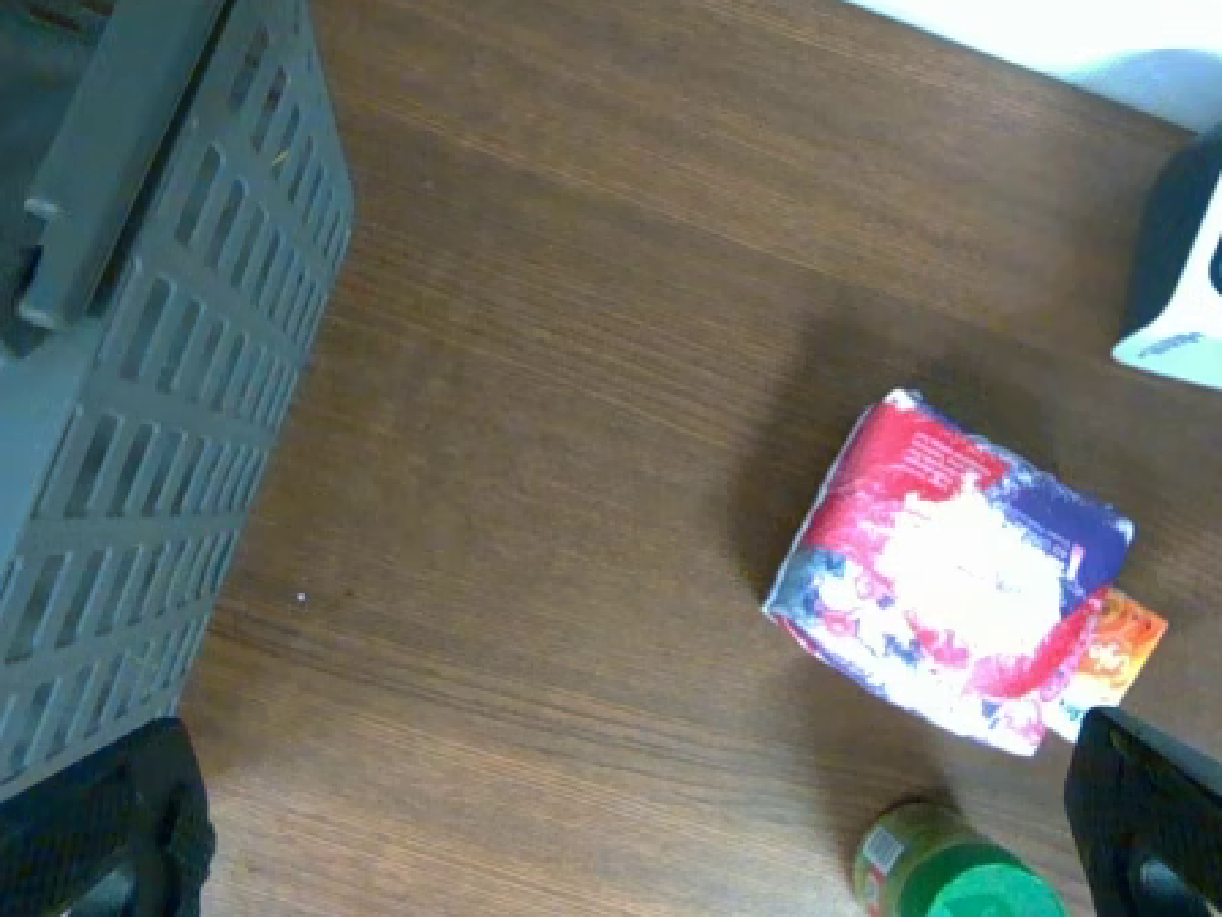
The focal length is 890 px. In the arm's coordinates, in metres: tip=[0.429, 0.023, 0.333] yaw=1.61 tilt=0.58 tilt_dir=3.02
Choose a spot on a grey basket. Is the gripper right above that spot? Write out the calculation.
Grey basket: pixel (61, 175)
Spot straight below the gripper: (570, 600)
Error right in the image ≈ -0.105 m
Error up in the image ≈ 0.094 m
Image right, in the arm's axes = (cos(yaw), sin(yaw)) = (cos(1.61), sin(1.61)) = (-0.039, 0.999)
Image up, in the arm's axes = (-sin(yaw), cos(yaw)) = (-0.999, -0.039)
Move = error right × image right + error up × image up = -0.105 × (-0.039, 0.999) + 0.094 × (-0.999, -0.039) = (-0.090, -0.109) m
New position = tip + move = (0.429, 0.023) + (-0.090, -0.109) = (0.339, -0.086) m
Length of the move = √((-0.090)² + (-0.109)²) = 0.141 m
Lined up (within 0.02 m)? 0.141 ≥ 0.02, so no
